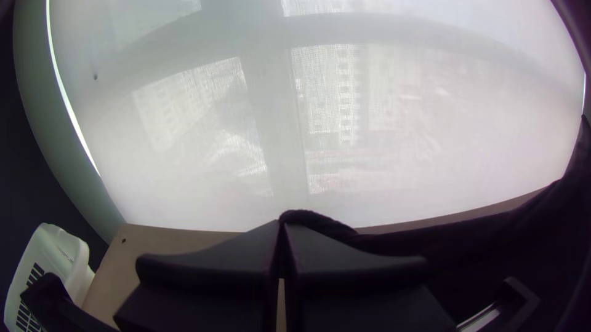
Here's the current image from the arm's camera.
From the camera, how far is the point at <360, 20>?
25.3 cm

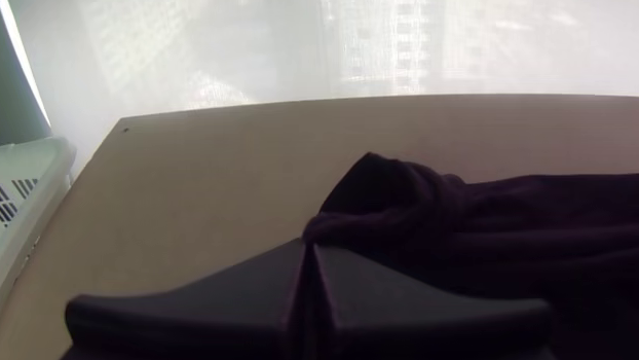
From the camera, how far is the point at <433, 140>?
26.9 cm

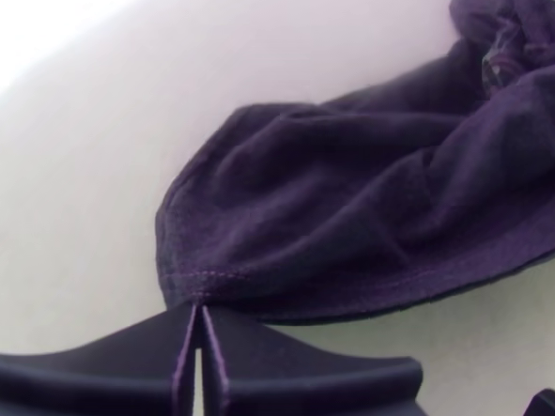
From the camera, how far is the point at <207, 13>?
23.1 cm

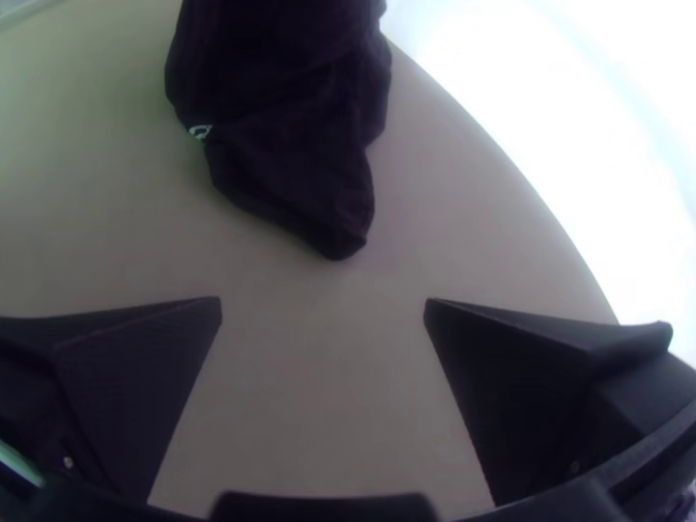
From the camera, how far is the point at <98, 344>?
4.8 cm

